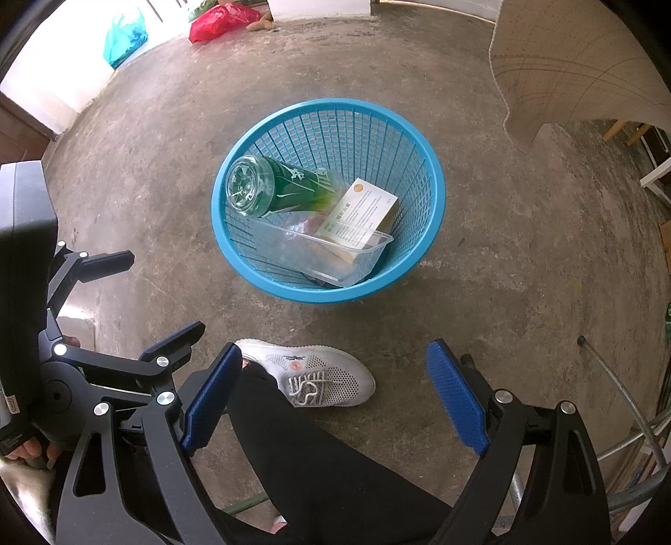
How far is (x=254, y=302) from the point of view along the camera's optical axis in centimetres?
44.5

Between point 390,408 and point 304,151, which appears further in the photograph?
point 390,408

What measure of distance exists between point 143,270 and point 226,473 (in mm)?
481

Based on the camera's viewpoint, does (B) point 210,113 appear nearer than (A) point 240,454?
No

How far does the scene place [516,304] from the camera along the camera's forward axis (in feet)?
1.315

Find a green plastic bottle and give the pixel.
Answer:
(289,189)

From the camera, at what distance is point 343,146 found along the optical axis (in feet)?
1.088

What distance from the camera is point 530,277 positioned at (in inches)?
15.97

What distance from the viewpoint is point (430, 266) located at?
0.429m

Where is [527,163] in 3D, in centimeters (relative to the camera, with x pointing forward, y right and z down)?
(44.5, 46.2, -27.1)

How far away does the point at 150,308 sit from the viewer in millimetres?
460

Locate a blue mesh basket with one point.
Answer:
(352, 130)

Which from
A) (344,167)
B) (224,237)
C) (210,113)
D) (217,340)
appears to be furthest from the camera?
(210,113)

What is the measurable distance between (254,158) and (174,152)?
49.0 cm

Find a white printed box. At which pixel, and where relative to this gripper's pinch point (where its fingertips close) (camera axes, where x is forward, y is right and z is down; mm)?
(359, 214), offset (206, 33, -119)

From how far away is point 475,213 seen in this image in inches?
17.20

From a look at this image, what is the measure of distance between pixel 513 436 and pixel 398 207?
321mm

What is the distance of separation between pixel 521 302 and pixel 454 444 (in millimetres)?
297

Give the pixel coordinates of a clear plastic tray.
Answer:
(319, 252)

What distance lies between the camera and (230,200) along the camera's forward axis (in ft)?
0.844

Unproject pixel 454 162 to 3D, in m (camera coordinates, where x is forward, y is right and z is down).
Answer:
(0.458, 0.251, -0.238)

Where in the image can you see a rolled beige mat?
[566, 63]
